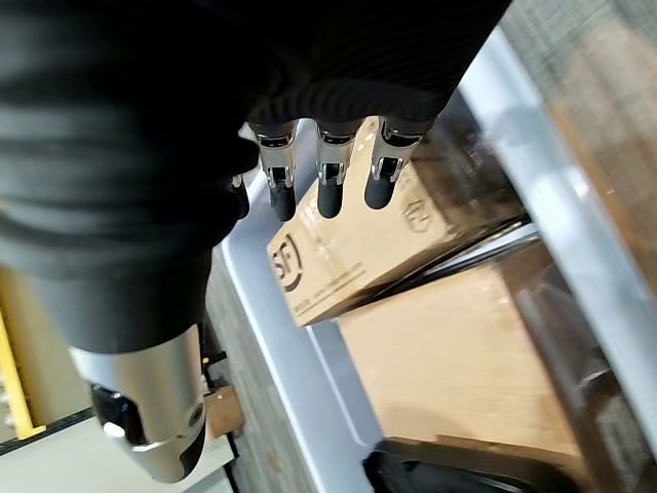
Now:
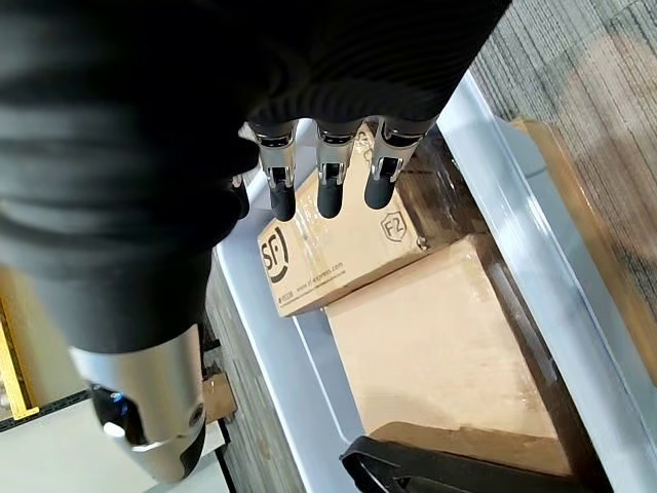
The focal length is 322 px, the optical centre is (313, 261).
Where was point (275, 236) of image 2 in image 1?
[286, 243]
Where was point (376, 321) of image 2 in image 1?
[400, 322]
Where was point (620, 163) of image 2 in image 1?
[638, 141]
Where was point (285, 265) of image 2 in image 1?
[300, 272]
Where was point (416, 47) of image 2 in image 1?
on the gripper
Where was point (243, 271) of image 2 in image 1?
[256, 280]
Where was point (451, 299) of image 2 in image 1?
[483, 292]
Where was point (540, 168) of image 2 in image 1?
hidden
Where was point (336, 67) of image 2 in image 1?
on the gripper
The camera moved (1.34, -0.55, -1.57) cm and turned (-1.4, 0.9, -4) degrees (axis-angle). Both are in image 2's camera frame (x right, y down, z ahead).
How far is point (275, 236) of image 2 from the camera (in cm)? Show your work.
In image 1: (286, 243)
Lens distortion: small
Without the rotation = (286, 243) rotated by (1.4, -0.9, 4) degrees = (282, 233)
Disparity in x = 282 - 275 = 7 px, too small to triangulate
Depth ≈ 45.5 cm
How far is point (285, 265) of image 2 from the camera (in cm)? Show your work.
In image 1: (300, 272)
Lens distortion: small
Without the rotation = (300, 272) rotated by (1.4, -0.9, 4) degrees = (294, 263)
Disparity in x = 294 - 285 = 9 px, too small to triangulate
Depth ≈ 44.7 cm
